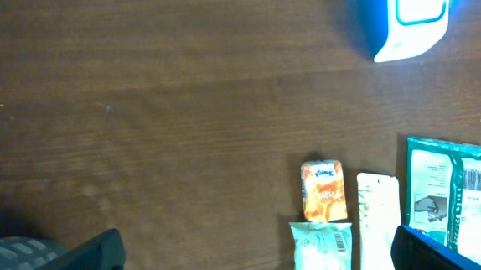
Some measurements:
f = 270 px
Prompt: Sliding the barcode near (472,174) away from the pale green plastic packet near (323,239)? Push it right or left, as the camera sees it?
Response: Right.

Prompt: If I want to set a napkin beside the barcode on the side away from the pale green plastic packet near (323,239), which side of the barcode is that in the image, left or right?
Response: Right.

